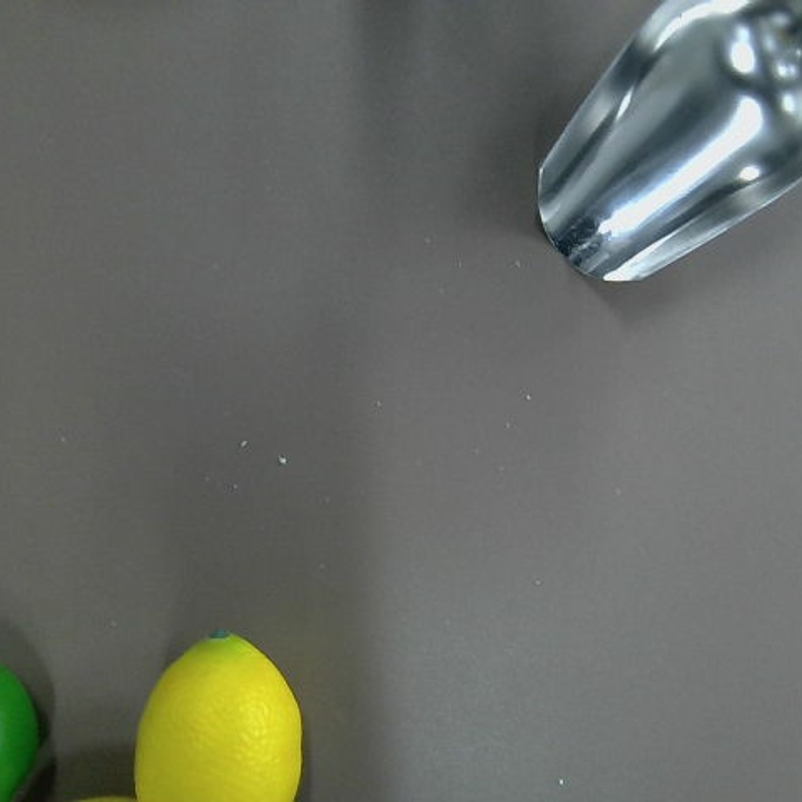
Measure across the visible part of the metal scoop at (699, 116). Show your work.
Actual size ≈ 9.6 cm
Edges: (627, 44), (780, 196)
Apparent size = √((780 − 627)² + (196 − 44)²) = 216 px
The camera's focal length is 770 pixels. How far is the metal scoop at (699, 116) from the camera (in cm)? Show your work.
Distance = focal length × actual size / apparent size = 770 × 9.6 / 216 = 34.2 cm
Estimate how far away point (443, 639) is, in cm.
36.5
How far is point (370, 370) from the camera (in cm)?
36.4
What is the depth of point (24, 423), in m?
0.36
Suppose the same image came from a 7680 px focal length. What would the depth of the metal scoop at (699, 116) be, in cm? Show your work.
Distance = focal length × actual size / apparent size = 7680 × 9.6 / 216 = 341.3 cm
